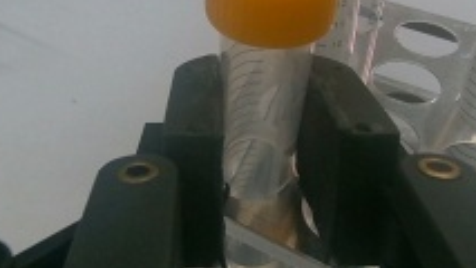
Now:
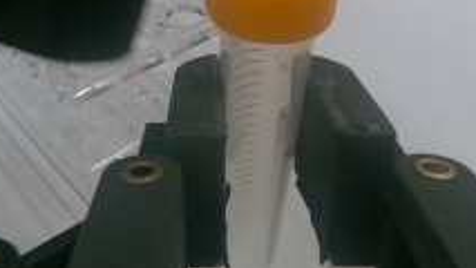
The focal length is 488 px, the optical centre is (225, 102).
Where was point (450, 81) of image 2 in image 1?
[194, 1]
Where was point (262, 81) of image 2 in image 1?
moved
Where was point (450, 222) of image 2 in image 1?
on the gripper
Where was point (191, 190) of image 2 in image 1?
on the gripper
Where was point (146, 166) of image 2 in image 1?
on the gripper
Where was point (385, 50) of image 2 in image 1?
out of view
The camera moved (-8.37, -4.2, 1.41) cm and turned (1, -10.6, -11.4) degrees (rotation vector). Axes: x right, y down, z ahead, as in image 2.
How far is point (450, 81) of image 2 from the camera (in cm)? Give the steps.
Same point in image 1: (194, 1)
Lens distortion: small
Without the rotation = (194, 1) rotated by (-1, 10.6, 11.4) degrees = (304, 14)
Shift in x = 304 - 450 = -146 px
Pixels from centre = 304 - 225 = 79 px
Depth = (focal length * move right - pixels from centre * move ahead) / shift = (488 * (-8.37) - 79 * 1.41) / (-146) = (-4084.56 - 111.39) / (-146) = -4195.95 / (-146) = 28.7 cm
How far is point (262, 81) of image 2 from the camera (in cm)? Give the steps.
Same point in image 1: it moved, so can't triangulate
Depth by eye ≈ 7.5 cm
